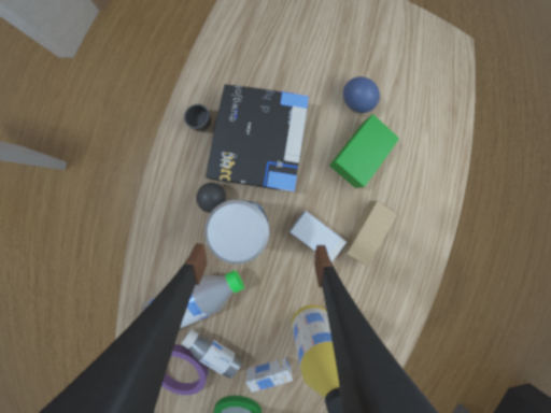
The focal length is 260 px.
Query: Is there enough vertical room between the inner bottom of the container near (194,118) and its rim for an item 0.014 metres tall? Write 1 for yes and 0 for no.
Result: 1
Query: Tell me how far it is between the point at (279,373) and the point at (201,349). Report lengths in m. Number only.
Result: 0.123
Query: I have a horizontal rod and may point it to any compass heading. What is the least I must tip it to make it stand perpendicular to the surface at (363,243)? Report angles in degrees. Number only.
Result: 90
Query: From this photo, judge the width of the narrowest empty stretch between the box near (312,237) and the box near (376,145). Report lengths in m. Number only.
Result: 0.074
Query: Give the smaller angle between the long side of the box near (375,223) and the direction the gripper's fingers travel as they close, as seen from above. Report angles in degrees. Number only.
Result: 59
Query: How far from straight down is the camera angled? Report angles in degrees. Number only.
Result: 2
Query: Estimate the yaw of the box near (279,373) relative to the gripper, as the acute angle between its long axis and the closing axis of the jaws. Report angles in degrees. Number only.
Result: 21
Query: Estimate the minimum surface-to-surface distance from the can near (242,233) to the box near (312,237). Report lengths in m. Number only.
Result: 0.030
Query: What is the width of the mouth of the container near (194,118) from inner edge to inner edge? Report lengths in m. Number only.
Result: 0.033
